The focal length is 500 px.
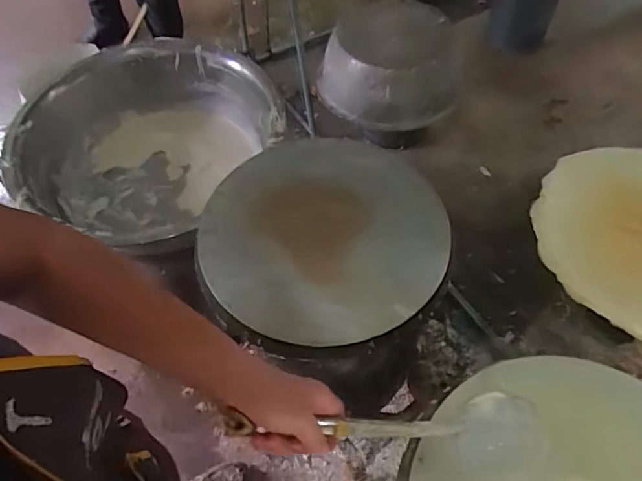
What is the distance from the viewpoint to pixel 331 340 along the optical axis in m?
0.69

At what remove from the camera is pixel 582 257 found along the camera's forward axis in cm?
75.6

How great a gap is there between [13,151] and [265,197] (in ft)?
1.86

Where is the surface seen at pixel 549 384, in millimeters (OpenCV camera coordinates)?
(295, 187, 641)

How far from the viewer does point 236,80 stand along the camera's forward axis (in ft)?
3.84

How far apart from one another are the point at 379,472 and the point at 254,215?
0.87 metres

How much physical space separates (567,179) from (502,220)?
0.99 m

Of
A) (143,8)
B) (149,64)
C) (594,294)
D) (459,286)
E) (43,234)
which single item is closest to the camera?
(43,234)

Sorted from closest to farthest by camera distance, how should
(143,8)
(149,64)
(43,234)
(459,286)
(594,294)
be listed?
1. (43,234)
2. (594,294)
3. (149,64)
4. (459,286)
5. (143,8)

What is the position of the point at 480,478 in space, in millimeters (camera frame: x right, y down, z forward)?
(176, 263, 549)

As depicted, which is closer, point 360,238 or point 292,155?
point 360,238

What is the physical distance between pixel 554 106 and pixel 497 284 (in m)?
1.16

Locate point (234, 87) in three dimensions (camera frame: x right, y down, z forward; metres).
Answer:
(-0.205, -0.363, 1.178)

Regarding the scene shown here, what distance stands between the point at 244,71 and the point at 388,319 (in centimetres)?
72.5

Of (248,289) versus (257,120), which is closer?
(248,289)

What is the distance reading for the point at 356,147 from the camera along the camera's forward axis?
0.88m

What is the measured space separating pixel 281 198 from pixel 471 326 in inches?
38.66

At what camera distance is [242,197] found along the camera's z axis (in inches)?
34.05

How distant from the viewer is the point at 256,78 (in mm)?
1153

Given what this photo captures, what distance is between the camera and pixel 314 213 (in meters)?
0.83

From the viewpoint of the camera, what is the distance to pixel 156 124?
125.9 cm

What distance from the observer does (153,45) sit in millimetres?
1243

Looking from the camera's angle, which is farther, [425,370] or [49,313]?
[425,370]
